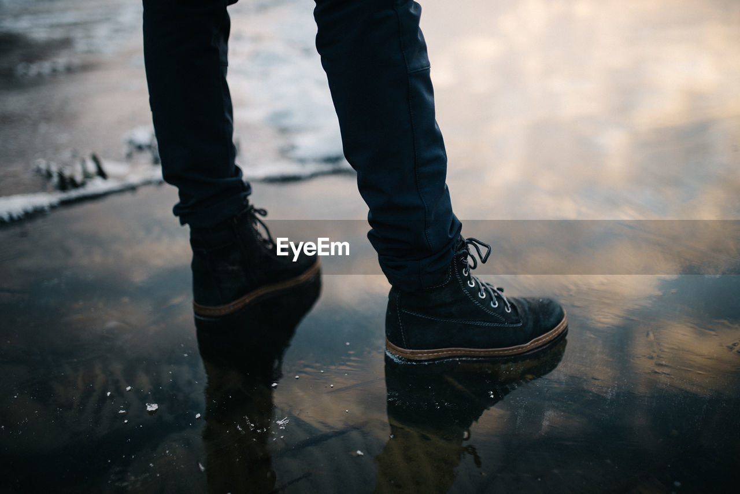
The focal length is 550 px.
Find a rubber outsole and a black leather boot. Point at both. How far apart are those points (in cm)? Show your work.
Rubber outsole: pixel (477, 350), depth: about 87.1 cm
Black leather boot: pixel (467, 317), depth: about 86.5 cm
Gap across the image: about 5.6 cm
Depth gap = 87.1 - 86.5 = 0.6 cm
Straight-line distance = sqrt(gap across the image^2 + depth gap^2) = sqrt(5.6^2 + 0.6^2) = 5.6 cm
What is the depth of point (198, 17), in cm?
84.4
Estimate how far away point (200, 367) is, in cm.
89.6
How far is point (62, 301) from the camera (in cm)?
104.9
